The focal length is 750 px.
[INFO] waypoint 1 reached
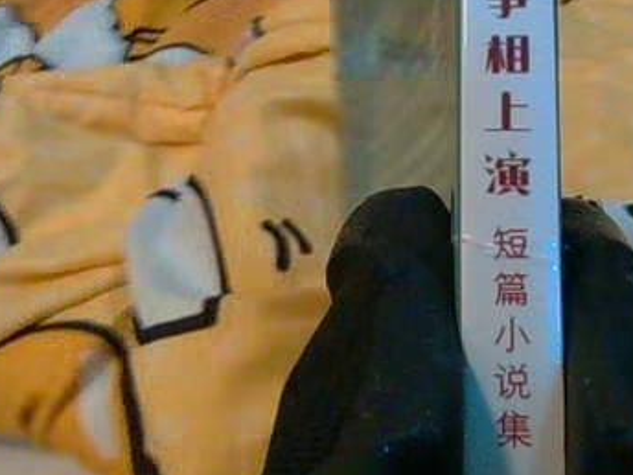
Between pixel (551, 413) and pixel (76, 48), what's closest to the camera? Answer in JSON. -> {"estimate": "pixel (551, 413)"}
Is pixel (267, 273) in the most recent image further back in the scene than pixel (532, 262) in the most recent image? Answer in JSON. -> {"estimate": true}
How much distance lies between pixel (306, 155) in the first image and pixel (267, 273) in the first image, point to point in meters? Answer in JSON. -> {"estimate_m": 0.055}
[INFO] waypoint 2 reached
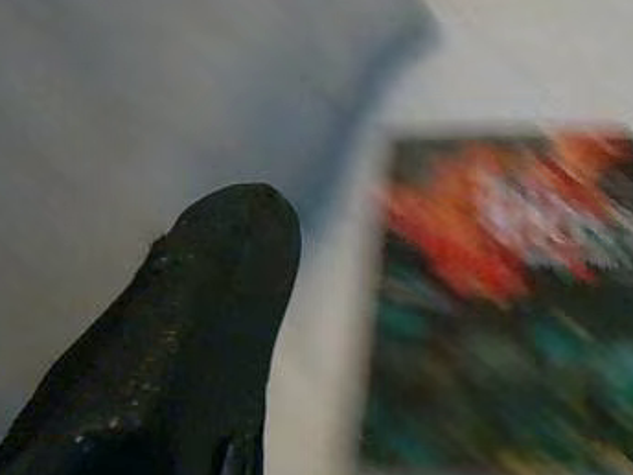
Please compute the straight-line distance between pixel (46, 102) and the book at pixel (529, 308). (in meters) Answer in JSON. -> {"estimate_m": 0.217}
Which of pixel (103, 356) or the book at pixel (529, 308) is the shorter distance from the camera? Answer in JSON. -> {"estimate": "pixel (103, 356)"}
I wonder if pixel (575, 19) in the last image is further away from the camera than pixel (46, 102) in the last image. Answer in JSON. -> {"estimate": true}
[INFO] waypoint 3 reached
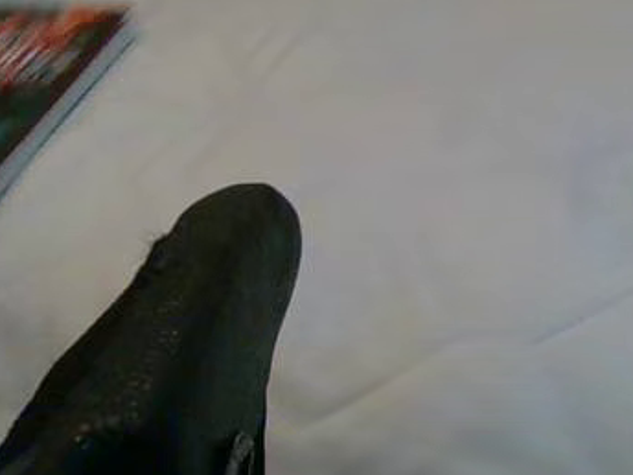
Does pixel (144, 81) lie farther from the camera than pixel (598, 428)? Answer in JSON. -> {"estimate": true}
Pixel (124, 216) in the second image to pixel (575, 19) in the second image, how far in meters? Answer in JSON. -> {"estimate_m": 0.432}
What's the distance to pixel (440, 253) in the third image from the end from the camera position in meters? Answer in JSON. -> {"estimate_m": 0.081}
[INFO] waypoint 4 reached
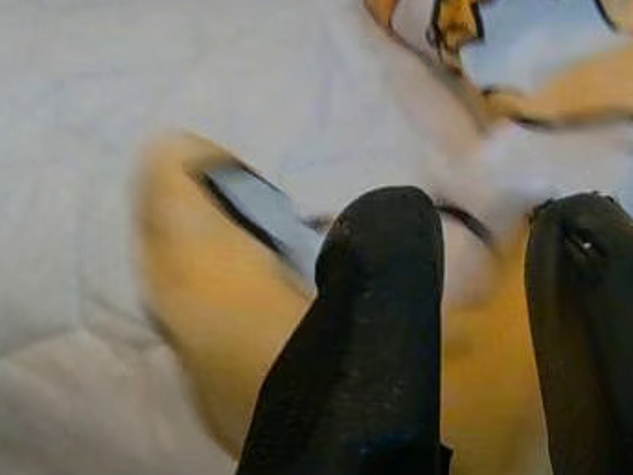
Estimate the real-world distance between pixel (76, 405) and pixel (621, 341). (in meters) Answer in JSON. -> {"estimate_m": 0.339}
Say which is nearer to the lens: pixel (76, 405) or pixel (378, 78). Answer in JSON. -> {"estimate": "pixel (76, 405)"}
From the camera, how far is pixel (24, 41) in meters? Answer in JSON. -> {"estimate_m": 0.572}
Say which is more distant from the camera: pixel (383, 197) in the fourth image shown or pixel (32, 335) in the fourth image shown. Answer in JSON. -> {"estimate": "pixel (32, 335) in the fourth image shown"}
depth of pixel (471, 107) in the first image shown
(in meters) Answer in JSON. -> {"estimate_m": 0.073}
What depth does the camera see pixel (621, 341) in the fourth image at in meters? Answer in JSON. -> {"estimate_m": 0.066}
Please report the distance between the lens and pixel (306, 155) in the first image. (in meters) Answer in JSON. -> {"estimate_m": 0.309}
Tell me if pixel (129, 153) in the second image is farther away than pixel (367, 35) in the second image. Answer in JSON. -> {"estimate": false}
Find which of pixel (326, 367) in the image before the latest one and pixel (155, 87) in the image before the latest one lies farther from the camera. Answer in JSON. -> {"estimate": "pixel (155, 87) in the image before the latest one"}
